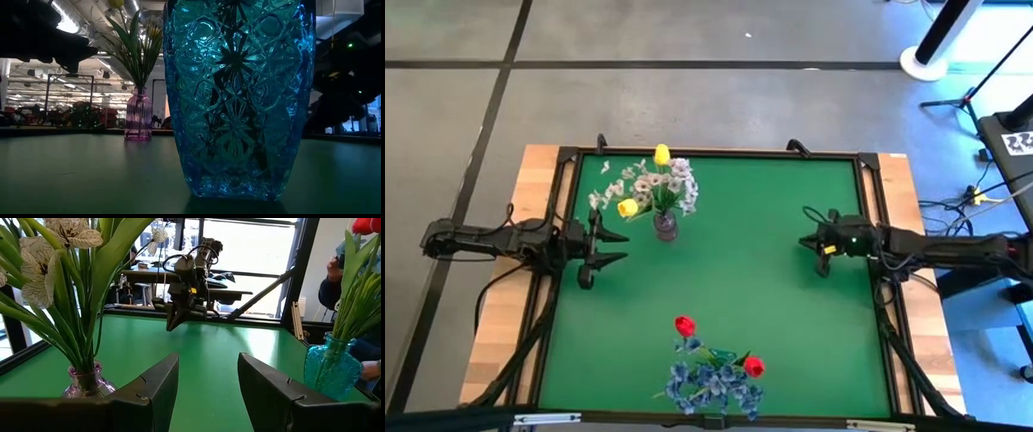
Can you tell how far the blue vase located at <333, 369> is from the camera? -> That's 13.5 in.
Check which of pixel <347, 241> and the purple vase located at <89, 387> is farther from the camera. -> That would be pixel <347, 241>.
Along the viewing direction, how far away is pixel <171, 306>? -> Looks like 23.6 in.
